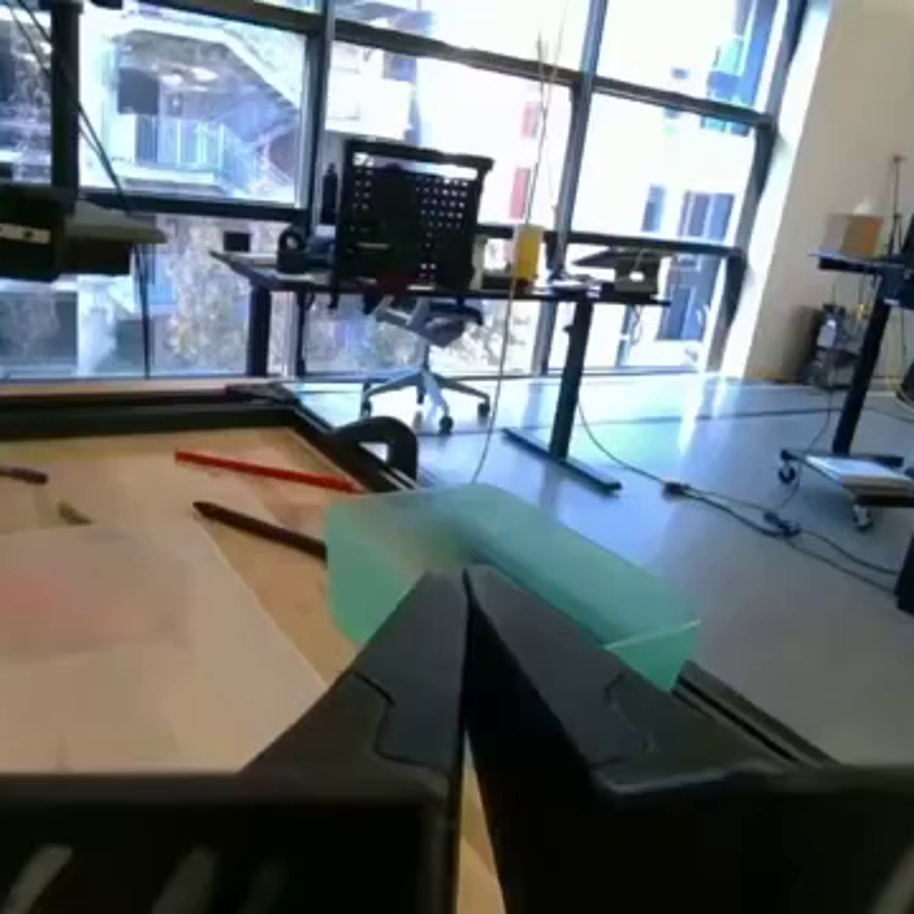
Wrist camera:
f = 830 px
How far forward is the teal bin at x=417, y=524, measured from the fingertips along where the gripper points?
370 mm ahead.
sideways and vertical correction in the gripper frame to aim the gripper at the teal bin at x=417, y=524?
The gripper should go 5 mm right and 163 mm down.
